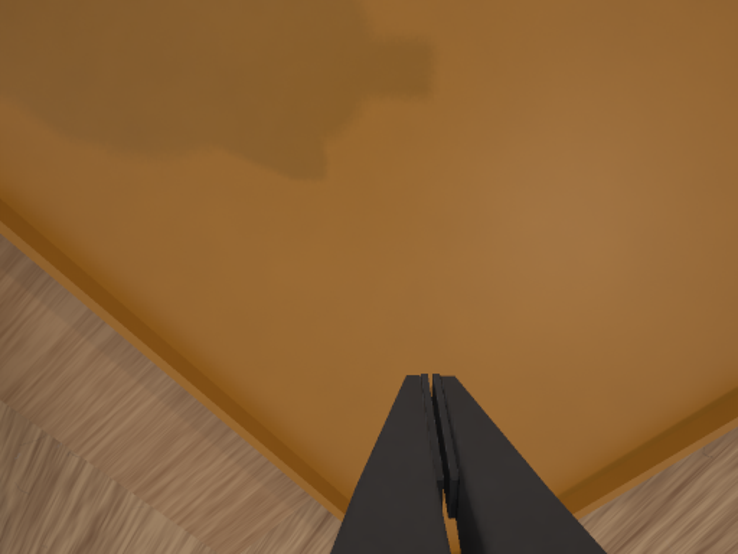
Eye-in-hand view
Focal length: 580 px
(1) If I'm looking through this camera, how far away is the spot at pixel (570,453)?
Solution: 22 cm.
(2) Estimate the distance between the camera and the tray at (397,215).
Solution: 18 cm.
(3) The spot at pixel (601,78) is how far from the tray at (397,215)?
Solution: 7 cm.
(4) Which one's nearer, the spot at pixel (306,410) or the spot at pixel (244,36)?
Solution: The spot at pixel (244,36).
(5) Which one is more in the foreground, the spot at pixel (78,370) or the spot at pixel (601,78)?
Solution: The spot at pixel (601,78).
